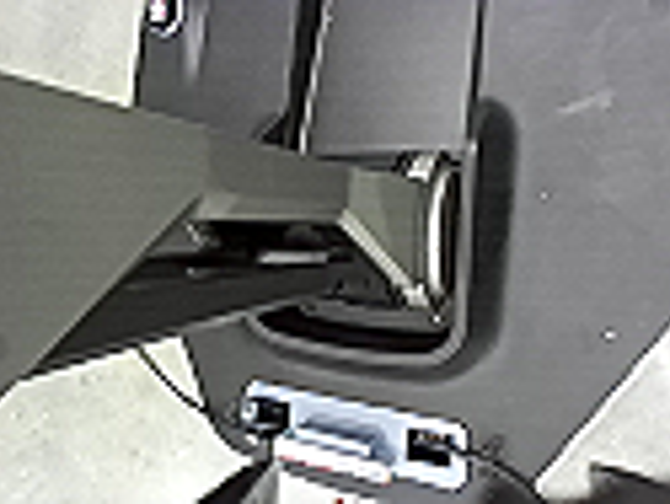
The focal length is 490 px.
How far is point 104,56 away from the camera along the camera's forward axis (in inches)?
39.69

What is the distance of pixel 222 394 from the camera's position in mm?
510

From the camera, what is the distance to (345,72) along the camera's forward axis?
0.50 metres

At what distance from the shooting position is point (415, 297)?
0.33 metres

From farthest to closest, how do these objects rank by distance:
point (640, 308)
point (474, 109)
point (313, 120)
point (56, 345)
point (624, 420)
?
point (624, 420) > point (313, 120) > point (474, 109) > point (640, 308) > point (56, 345)

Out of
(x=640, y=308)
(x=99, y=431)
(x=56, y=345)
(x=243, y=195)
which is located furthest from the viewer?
(x=99, y=431)

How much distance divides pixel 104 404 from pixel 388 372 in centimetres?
87.5

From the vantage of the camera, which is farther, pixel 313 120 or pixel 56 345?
pixel 313 120

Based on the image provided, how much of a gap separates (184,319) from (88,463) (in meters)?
1.12

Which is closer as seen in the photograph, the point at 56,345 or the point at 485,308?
the point at 56,345

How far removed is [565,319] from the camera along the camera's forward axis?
1.138ft

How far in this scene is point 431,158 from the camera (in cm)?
33.6

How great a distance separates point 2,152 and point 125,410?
1.06 metres

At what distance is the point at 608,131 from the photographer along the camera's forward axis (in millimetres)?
346

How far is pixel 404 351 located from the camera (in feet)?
1.26

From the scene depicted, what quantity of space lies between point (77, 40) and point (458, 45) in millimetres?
915

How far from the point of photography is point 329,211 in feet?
0.80

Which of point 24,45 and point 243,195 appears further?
point 24,45

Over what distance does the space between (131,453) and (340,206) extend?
1.00 metres

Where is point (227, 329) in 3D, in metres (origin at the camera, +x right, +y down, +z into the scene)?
(-0.109, 0.080, 0.508)

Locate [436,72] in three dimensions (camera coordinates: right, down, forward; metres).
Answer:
(0.096, -0.168, 0.447)

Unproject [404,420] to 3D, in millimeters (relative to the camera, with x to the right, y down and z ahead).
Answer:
(58, 141, 400)

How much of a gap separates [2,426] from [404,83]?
4.137ft
